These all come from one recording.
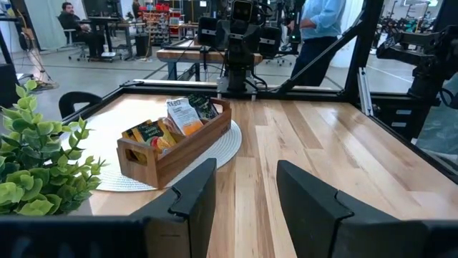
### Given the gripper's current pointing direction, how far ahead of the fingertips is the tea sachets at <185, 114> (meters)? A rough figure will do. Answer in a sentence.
The remaining forward travel before the fingers are even with the tea sachets at <185, 114> is 0.31 m.

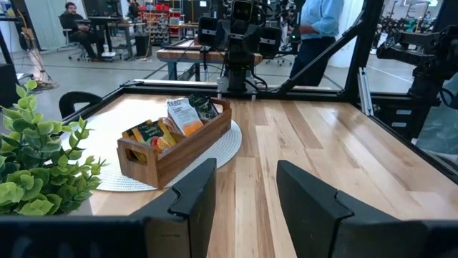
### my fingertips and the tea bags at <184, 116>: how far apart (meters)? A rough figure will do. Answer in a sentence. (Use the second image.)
The gap from the gripper tips to the tea bags at <184, 116> is around 0.32 m.

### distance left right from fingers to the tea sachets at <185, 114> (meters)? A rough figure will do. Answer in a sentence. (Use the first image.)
The lateral shift required before the jaws line up with the tea sachets at <185, 114> is 0.09 m to the left.

